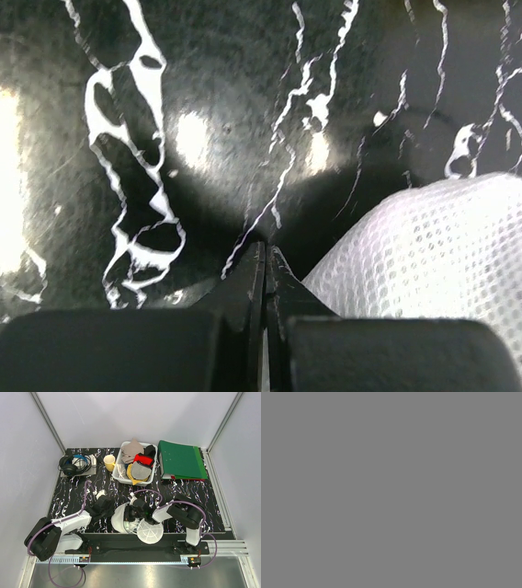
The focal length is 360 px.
The laundry bag at (454, 262) and the bench at (160, 123) are 12 cm apart.
The range offset of the point at (358, 200) beyond the bench at (160, 123) is 4 cm.
The distance between the camera and the point at (193, 312) comes out to 3 cm.
